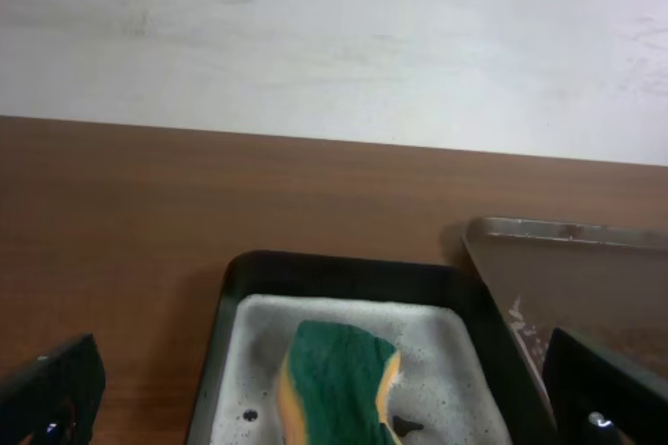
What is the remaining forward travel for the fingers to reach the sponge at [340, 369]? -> 119 millimetres
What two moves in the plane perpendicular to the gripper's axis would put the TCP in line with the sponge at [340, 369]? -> right by 8 millimetres and down by 132 millimetres
